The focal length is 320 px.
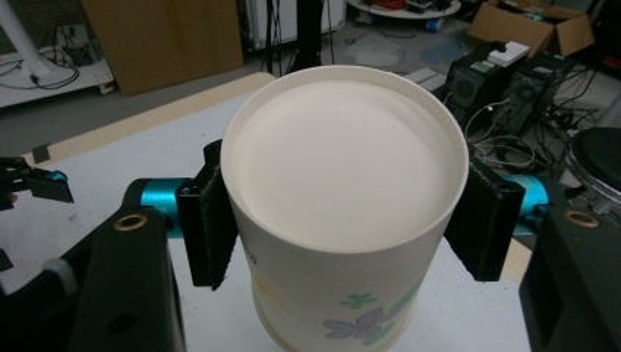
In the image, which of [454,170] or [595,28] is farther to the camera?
[595,28]

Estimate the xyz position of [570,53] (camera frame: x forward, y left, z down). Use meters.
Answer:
(1.931, -1.590, -0.745)

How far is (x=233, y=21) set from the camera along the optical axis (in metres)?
1.838

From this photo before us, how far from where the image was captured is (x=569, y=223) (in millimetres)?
65

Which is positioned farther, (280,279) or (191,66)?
(191,66)

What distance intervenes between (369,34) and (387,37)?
13.9 centimetres

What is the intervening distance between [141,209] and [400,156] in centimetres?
6.5

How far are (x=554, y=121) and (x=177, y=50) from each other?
203.1 centimetres

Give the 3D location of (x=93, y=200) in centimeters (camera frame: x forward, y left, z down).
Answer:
(42.6, 29.3, 3.3)

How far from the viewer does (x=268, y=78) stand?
70.0cm

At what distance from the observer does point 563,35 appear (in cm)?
187.9

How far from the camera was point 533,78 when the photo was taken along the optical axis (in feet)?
4.406

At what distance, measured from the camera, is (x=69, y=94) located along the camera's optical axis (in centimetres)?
181.5

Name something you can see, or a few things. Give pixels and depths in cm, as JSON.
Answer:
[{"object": "cup", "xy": [344, 176], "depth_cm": 7.9}]

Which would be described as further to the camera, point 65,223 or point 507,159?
point 507,159

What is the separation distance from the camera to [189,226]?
3.09 inches

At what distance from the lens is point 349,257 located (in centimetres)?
6.5
